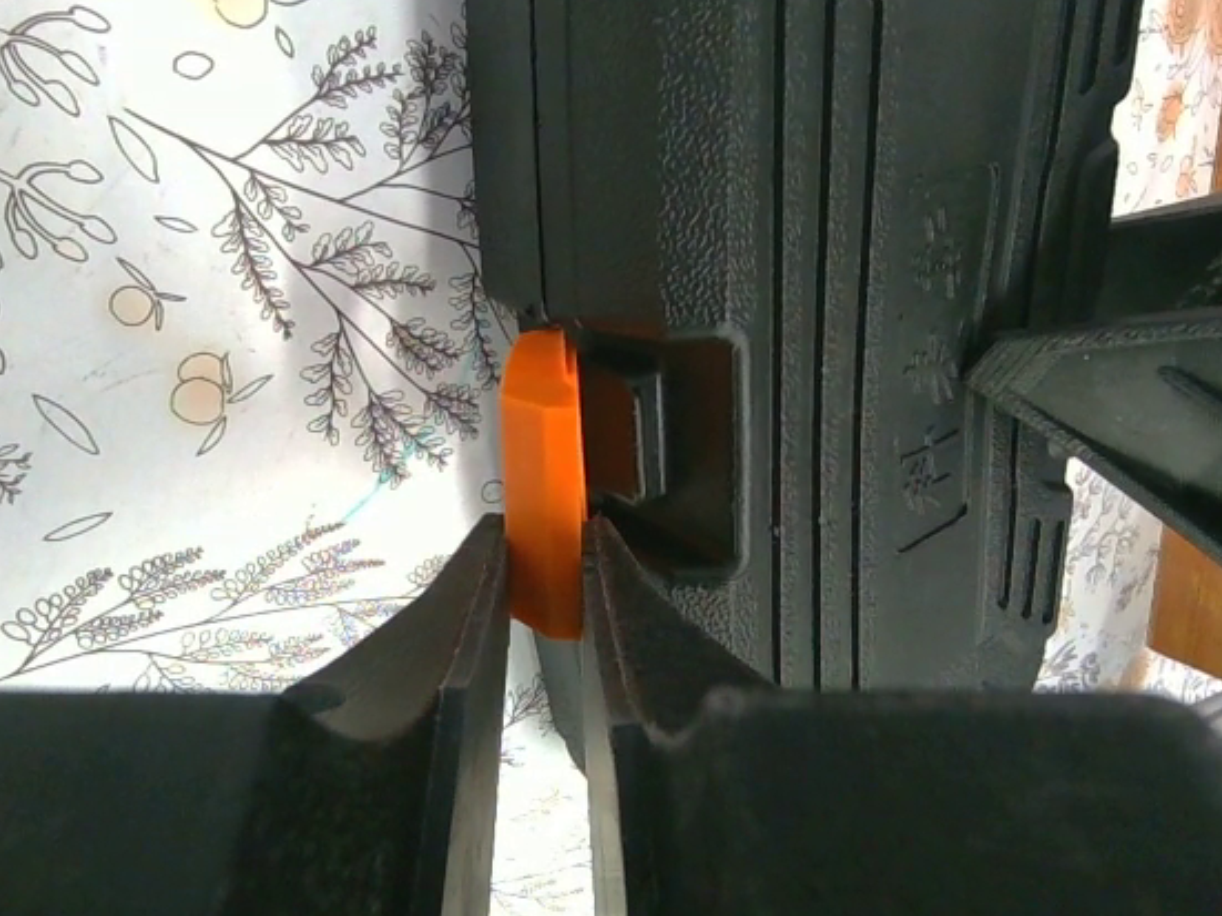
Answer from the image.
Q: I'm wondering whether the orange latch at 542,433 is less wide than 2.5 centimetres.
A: yes
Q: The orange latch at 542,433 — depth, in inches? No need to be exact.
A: approx. 5 inches
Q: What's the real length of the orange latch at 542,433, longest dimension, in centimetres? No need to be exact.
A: approx. 5 centimetres
